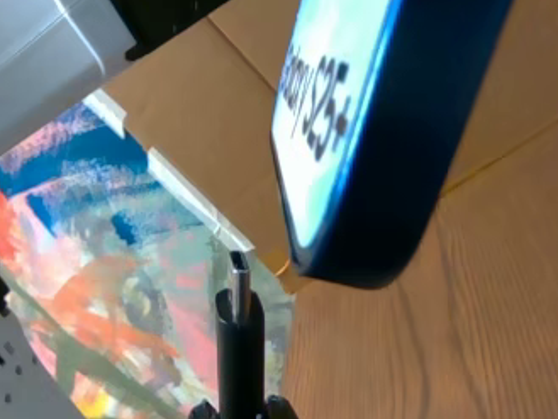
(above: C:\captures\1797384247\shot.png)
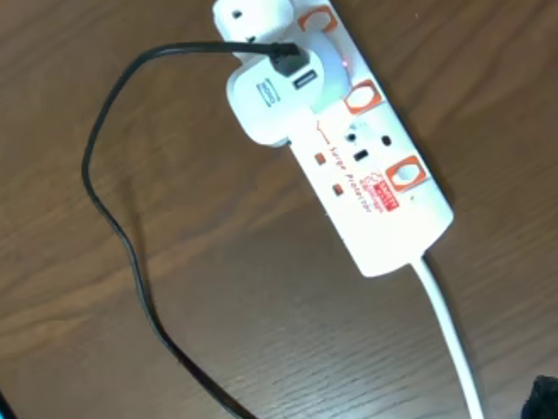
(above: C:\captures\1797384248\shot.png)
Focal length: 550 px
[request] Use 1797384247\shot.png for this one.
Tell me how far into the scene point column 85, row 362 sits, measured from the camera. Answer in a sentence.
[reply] The range from the camera to point column 85, row 362 is 1.116 m.
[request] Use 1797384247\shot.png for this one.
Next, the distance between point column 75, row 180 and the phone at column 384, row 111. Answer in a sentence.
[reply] The Euclidean distance from point column 75, row 180 to the phone at column 384, row 111 measures 0.965 m.
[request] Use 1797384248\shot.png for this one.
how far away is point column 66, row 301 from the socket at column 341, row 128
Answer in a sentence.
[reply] The socket at column 341, row 128 and point column 66, row 301 are 0.249 m apart.
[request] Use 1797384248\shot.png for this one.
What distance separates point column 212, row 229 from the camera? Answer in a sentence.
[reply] Point column 212, row 229 is at a depth of 0.392 m.
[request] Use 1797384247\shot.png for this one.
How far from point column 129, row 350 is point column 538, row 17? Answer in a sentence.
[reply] A straight line from point column 538, row 17 to point column 129, row 350 would be 0.886 m long.
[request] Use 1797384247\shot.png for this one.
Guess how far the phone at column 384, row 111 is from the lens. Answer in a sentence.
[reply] The phone at column 384, row 111 lies at roughly 0.040 m from the camera.
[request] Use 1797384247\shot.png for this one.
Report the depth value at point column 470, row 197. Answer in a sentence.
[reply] The z-distance from the camera to point column 470, row 197 is 0.761 m.
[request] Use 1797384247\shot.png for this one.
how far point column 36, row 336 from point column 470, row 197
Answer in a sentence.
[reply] Taking depth into account, point column 36, row 336 and point column 470, row 197 are 0.885 m apart.
